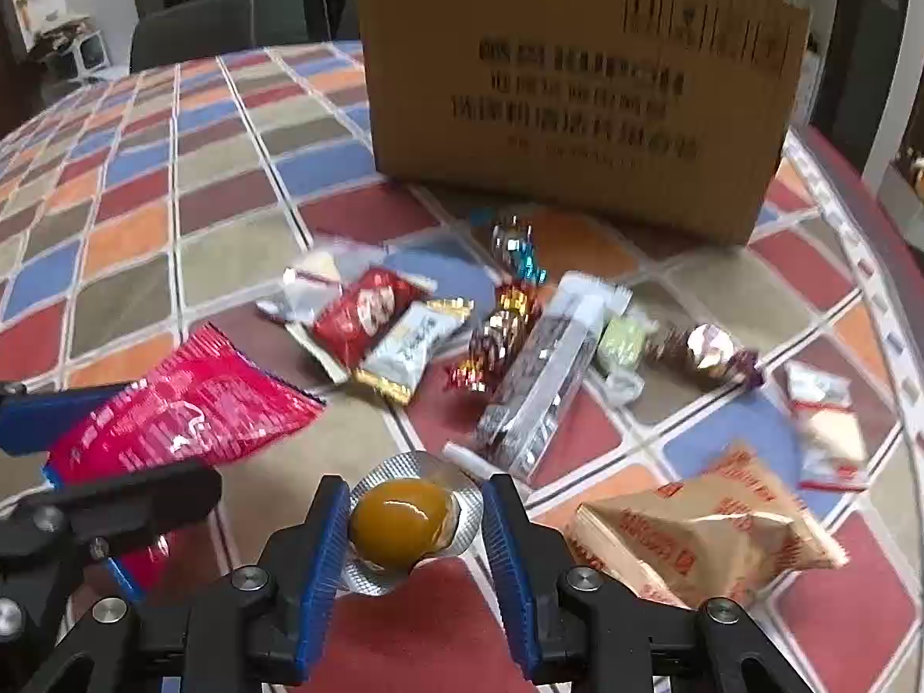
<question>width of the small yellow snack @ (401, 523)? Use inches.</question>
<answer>1.0 inches, roughly.</answer>
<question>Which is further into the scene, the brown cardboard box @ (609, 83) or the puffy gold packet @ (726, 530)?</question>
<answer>The brown cardboard box lies farther out.</answer>
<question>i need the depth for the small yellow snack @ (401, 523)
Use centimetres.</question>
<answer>Estimated at 10.3 centimetres.</answer>
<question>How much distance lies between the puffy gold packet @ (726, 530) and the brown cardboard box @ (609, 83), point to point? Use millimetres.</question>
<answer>Estimated: 198 millimetres.</answer>
